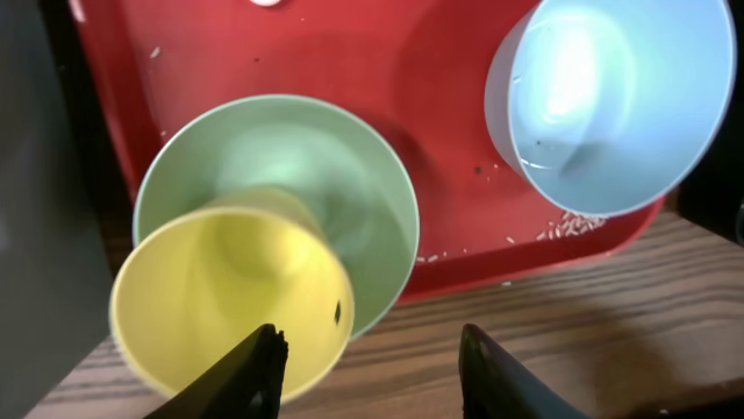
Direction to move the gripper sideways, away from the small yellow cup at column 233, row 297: right.
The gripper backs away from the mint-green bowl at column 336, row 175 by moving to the right.
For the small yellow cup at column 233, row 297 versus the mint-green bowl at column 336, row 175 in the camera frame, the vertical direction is down.
